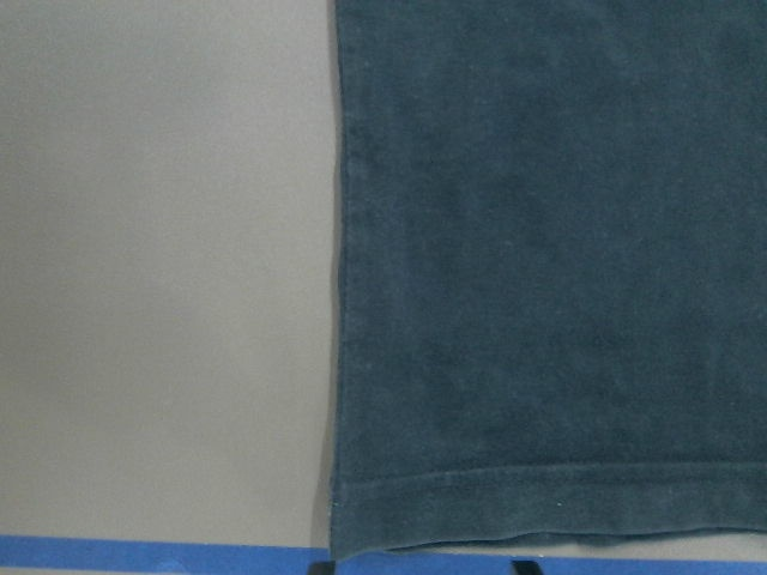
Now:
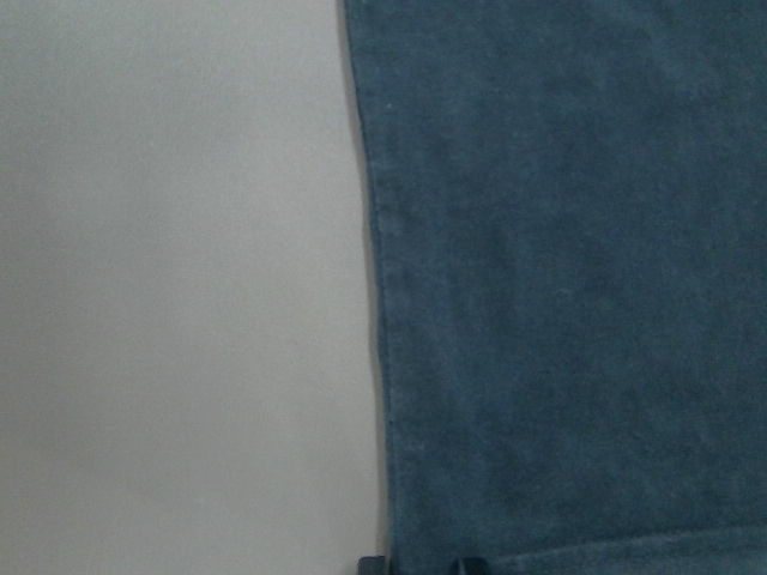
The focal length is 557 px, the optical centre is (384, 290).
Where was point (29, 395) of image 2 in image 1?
[20, 294]
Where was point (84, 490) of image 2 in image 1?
[64, 383]
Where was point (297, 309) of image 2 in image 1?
[270, 238]
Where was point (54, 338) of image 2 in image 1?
[48, 244]
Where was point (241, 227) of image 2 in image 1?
[225, 160]
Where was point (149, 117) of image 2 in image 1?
[150, 54]
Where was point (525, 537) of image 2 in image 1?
[453, 451]
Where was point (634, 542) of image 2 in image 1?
[547, 463]
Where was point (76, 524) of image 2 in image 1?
[54, 412]
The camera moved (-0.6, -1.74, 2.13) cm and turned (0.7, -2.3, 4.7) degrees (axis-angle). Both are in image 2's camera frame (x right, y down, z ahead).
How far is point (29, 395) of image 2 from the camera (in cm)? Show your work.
Same point in image 1: (20, 294)
Lens distortion: small
With the camera's turn undone = (20, 294) rotated by (-0.7, 2.3, -4.7) degrees = (53, 329)
Shift in y = 329 − 395 = -66 px
Pixels from centre = 329 − 290 = 39 px
Depth = (focal length × move down − pixels from centre × move ahead) / shift = (557 × (-1.74) − 39 × 2.13) / (-66) = (-969.18 − 83.07) / (-66) = -1052.25 / (-66) = 15.9 cm
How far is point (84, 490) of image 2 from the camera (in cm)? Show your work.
Same point in image 1: (64, 383)
Lens distortion: small
With the camera's turn undone = (64, 383) rotated by (-0.7, 2.3, -4.7) degrees = (101, 412)
Shift in y = 412 − 490 = -78 px
Pixels from centre = 412 − 290 = 122 px
Depth = (focal length × move down − pixels from centre × move ahead) / shift = (557 × (-1.74) − 122 × 2.13) / (-78) = (-969.18 − 259.86) / (-78) = -1229.04 / (-78) = 15.8 cm
